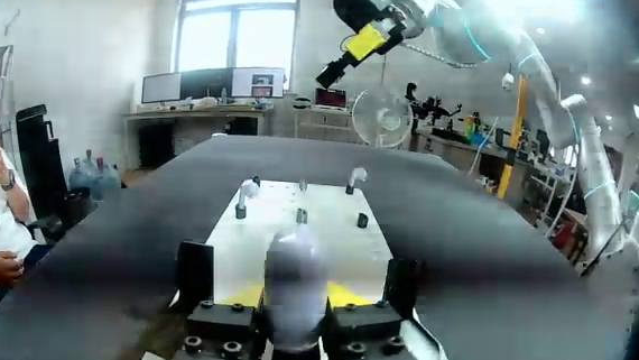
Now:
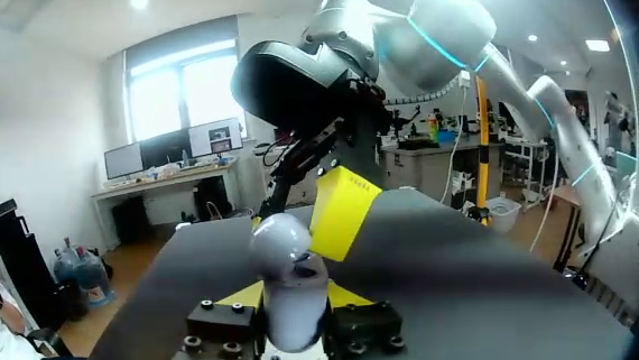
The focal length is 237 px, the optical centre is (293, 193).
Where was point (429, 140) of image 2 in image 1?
[463, 136]
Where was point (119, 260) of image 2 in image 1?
[136, 181]
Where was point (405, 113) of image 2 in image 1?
[446, 108]
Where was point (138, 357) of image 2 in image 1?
[154, 207]
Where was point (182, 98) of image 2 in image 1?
[233, 39]
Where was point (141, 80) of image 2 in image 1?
[195, 16]
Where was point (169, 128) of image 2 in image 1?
[214, 65]
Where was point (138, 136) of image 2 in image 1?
[181, 67]
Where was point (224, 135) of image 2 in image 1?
[267, 82]
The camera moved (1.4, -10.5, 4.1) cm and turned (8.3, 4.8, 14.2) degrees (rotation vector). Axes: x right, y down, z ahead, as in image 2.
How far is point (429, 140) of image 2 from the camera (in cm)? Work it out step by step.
In image 1: (463, 136)
Lens distortion: too large to triangulate
Estimated depth ~ 145.6 cm
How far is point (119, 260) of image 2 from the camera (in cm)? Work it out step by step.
In image 1: (136, 181)
Lens distortion: too large to triangulate
Estimated depth ~ 192.6 cm
